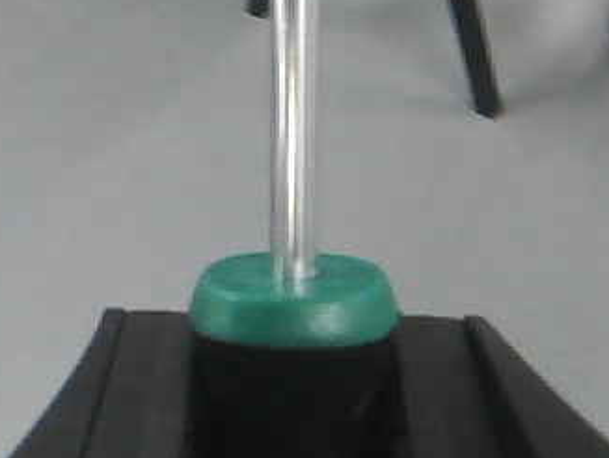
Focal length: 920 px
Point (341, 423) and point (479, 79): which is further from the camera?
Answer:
point (479, 79)
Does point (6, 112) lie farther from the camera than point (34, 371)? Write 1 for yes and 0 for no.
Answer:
1
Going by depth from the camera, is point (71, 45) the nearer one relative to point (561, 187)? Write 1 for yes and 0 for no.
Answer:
0
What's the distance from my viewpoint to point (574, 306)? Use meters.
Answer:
1.42
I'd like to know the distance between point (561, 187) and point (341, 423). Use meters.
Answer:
1.53
